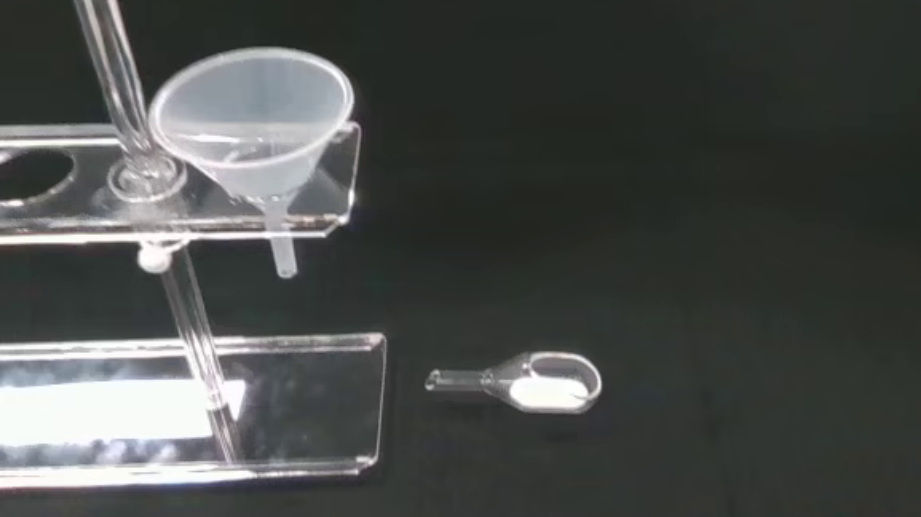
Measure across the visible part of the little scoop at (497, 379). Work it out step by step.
Real span ≈ 10.6 cm
Opposite edges: (428, 377), (601, 384)
Span in pixels = √((601 − 428)² + (384 − 377)²) = 173 px
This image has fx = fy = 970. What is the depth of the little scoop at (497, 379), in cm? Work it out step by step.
Depth = focal length × real span / span in pixels = 970 × 10.6 / 173 = 59.4 cm
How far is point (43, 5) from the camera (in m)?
0.942
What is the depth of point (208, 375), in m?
0.563
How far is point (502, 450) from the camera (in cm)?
56.9
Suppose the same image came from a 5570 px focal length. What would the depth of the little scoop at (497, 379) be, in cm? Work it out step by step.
Depth = focal length × real span / span in pixels = 5570 × 10.6 / 173 = 341.3 cm
